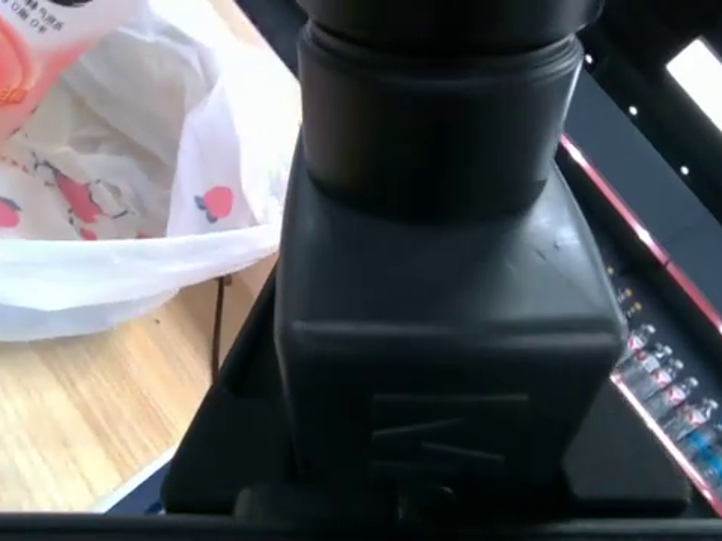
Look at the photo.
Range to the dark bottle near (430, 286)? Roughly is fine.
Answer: Roughly 6cm.
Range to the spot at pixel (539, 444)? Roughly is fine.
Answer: Roughly 6cm.
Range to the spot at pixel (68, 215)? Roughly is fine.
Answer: Roughly 33cm.
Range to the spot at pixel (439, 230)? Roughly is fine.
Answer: Roughly 6cm.
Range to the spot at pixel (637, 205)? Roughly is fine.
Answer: Roughly 183cm.
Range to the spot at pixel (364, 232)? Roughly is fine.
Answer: Roughly 6cm.
